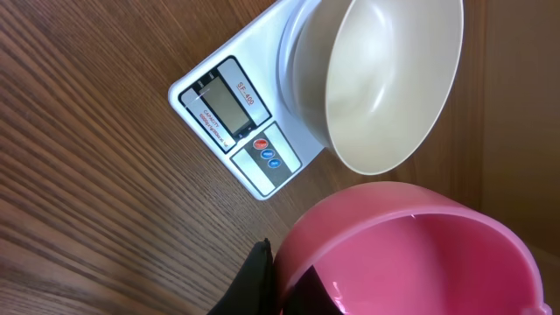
The pink scoop near x=409, y=255 would vanish from the frame earliest under a pan in which direction, left or right?
=> left
Turning the photo 90 degrees so its right edge becomes the bottom, would the pink scoop near x=409, y=255 be above or below the gripper?
=> below
